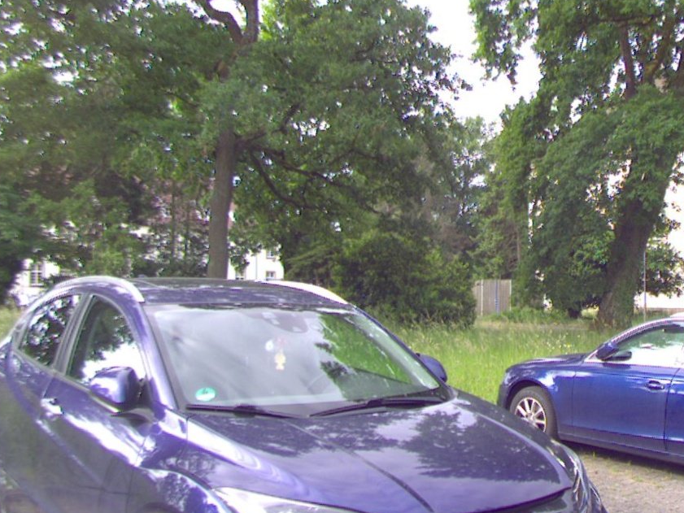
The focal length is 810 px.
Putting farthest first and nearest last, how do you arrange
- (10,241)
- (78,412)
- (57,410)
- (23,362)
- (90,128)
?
(10,241)
(90,128)
(23,362)
(57,410)
(78,412)

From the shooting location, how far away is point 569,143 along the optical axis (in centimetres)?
2306

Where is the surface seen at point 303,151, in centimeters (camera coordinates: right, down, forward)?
(-111, -329, 2734)

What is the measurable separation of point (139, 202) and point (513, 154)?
24.3m

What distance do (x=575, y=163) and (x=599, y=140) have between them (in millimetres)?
1766

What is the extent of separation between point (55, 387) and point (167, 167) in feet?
83.0

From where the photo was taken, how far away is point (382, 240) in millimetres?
28267

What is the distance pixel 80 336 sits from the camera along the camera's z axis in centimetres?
413

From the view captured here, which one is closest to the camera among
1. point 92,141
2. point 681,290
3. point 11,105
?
point 92,141

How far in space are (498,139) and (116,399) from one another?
97.6 ft

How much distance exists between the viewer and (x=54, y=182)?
50274 mm

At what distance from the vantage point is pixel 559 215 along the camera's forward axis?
72.4 feet

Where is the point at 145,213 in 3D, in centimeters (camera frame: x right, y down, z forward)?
(-994, -210, 4470)

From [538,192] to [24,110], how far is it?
17.6m

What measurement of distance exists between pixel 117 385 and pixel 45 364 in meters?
1.26

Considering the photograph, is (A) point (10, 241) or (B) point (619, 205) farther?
(A) point (10, 241)

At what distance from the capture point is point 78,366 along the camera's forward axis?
4.02 m

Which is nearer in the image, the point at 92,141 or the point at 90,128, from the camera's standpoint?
the point at 92,141

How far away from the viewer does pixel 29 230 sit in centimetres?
4494

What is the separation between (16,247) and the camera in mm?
44715

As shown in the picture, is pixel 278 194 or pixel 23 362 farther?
pixel 278 194

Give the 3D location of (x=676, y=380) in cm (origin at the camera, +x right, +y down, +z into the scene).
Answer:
(276, 98, 631)

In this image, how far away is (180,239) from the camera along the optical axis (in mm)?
44520
